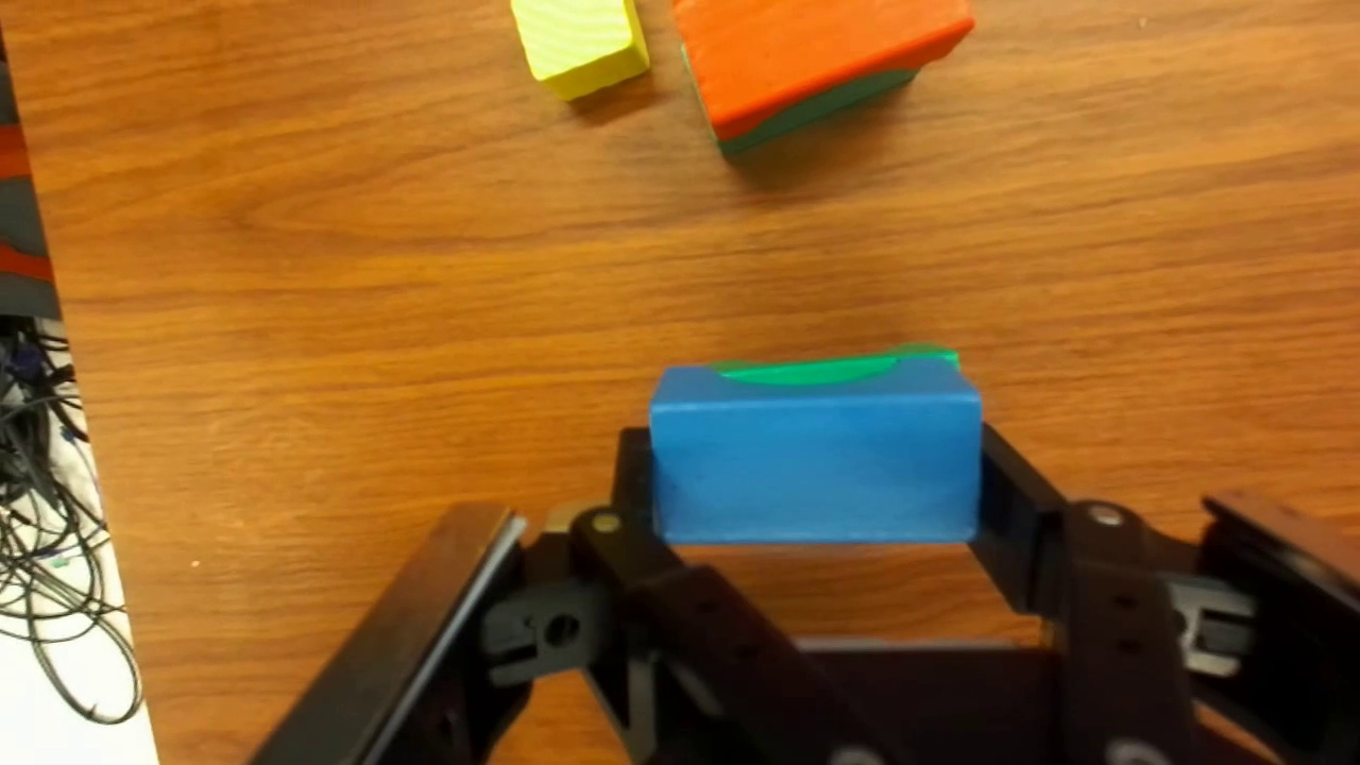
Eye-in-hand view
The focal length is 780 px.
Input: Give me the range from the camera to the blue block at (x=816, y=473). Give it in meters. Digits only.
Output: 0.150
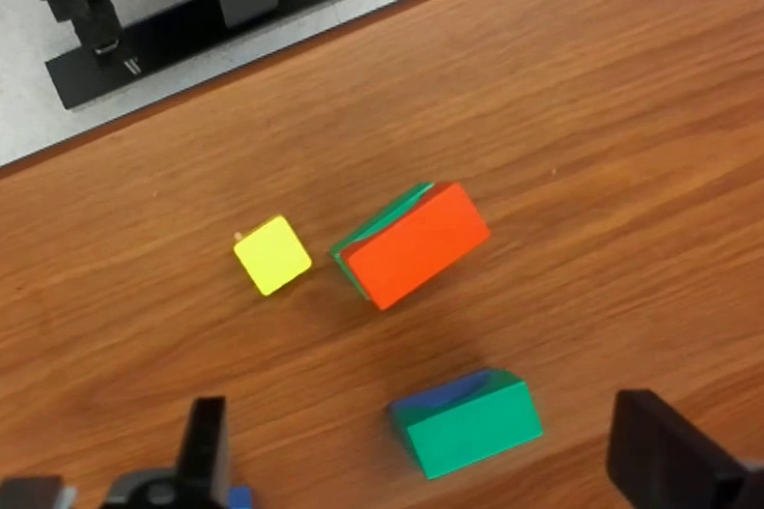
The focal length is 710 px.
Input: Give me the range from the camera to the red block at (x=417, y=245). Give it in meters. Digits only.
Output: 0.324
